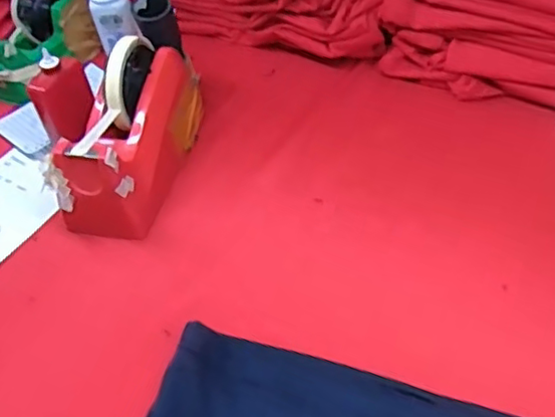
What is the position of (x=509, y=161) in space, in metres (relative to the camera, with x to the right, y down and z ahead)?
(0.228, -0.047, 0.600)

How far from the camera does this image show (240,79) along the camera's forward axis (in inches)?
28.62

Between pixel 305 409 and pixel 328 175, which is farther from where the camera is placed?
pixel 328 175

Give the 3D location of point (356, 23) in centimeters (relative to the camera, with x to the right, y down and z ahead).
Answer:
(8.6, -20.1, 67.1)

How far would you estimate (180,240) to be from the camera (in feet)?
1.874

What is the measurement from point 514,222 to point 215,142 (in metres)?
0.307

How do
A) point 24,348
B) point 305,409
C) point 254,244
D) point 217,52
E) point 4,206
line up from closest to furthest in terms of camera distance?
1. point 305,409
2. point 24,348
3. point 254,244
4. point 4,206
5. point 217,52

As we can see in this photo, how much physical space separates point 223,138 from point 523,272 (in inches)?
12.84

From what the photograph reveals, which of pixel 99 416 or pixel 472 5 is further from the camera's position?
pixel 472 5

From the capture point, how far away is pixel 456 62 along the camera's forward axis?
0.651 m

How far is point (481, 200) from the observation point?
0.572 meters

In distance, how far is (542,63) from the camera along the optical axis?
0.613m

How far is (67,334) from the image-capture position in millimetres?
518

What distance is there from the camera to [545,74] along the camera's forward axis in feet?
2.024

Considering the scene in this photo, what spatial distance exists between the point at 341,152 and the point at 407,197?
89 mm

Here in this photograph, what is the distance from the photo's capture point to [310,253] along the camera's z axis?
0.560 metres

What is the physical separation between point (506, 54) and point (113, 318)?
0.457 meters

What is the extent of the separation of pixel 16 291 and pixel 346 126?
1.160 feet

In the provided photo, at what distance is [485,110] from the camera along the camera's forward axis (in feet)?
2.136

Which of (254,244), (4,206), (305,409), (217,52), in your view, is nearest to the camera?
(305,409)

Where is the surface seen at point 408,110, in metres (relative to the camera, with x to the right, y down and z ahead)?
(0.142, -0.106, 0.663)

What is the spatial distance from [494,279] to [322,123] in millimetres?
253
